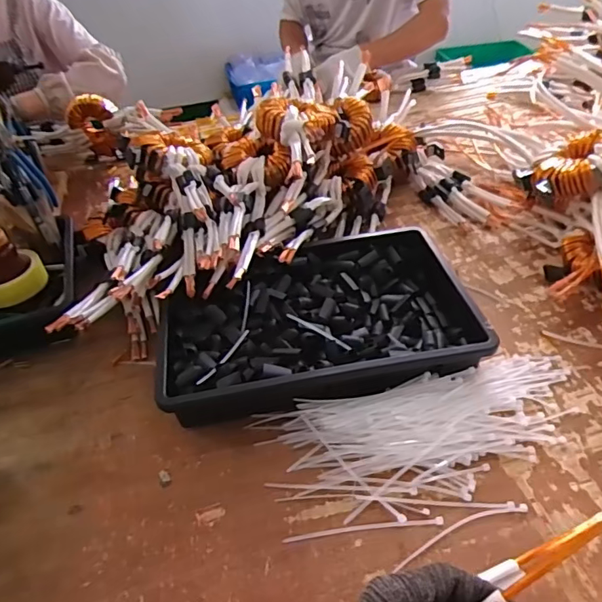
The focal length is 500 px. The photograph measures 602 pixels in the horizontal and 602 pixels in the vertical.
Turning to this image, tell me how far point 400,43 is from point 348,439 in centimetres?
108.4

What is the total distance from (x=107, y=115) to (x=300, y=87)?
431mm

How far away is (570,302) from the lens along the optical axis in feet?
2.191

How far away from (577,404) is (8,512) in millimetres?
604

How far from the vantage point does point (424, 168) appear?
858mm

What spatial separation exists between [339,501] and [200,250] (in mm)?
334

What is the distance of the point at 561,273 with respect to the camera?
677 millimetres

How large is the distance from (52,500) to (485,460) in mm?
440

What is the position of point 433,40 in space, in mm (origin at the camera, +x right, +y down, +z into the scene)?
(329, -646, 1231)

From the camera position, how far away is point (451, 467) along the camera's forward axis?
1.620 ft

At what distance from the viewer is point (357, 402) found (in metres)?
0.533

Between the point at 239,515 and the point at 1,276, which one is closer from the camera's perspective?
the point at 239,515

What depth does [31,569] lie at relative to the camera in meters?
0.441

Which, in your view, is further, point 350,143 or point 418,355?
point 350,143

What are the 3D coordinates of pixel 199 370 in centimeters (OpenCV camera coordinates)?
(-11.0, 7.5, 53.8)

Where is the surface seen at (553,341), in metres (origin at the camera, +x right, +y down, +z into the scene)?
(0.312, 0.051, 0.615)

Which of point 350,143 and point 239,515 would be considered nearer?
point 239,515

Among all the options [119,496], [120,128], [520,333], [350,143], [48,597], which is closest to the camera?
[48,597]

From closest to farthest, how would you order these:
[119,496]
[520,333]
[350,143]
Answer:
[119,496] < [520,333] < [350,143]

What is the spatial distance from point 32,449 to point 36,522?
9.1cm

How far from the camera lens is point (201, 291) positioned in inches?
24.53

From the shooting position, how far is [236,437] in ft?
1.759

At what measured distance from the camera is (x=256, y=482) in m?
0.504
